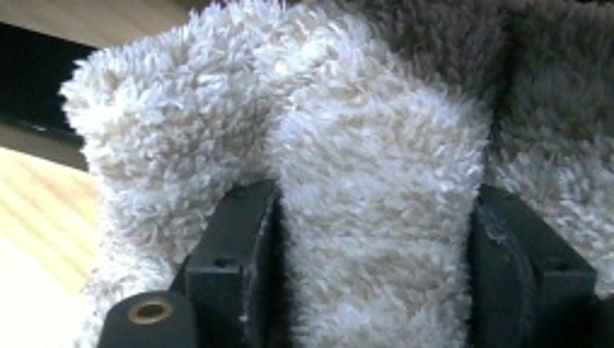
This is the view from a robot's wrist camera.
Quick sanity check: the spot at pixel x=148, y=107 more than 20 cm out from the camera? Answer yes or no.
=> no
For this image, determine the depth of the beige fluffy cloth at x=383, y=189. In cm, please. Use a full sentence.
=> Relative to the camera, the beige fluffy cloth at x=383, y=189 sits at a depth of 9.4 cm.
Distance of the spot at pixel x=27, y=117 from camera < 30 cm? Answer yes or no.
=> yes
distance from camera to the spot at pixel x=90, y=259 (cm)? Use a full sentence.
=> The estimated depth of the spot at pixel x=90, y=259 from the camera is 11.2 cm.
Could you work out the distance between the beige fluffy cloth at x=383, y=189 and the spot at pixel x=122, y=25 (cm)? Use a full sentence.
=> The spot at pixel x=122, y=25 lies at a distance from the beige fluffy cloth at x=383, y=189 of about 10.2 cm.
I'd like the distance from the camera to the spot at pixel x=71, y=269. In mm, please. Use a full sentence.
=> Looking through the camera, the spot at pixel x=71, y=269 is about 114 mm away.
